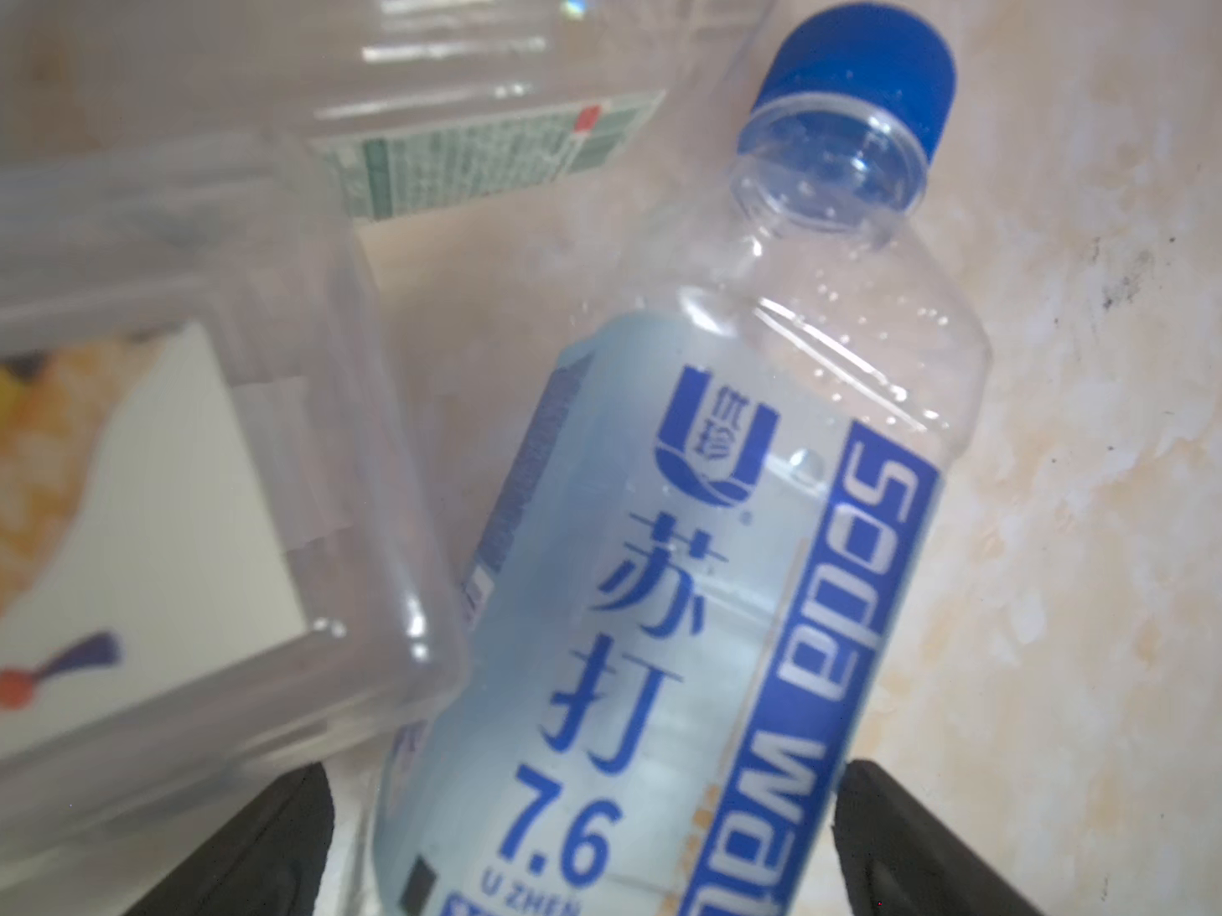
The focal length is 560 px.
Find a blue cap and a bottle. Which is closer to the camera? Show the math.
Blue cap: pixel (867, 50), depth ≈ 9.3 cm
Bottle: pixel (604, 808), depth ≈ 6.4 cm
Depths: 6.4 < 9.3
Answer: bottle
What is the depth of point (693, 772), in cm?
6.7
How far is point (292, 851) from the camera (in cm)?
8.5
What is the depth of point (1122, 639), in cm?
17.6
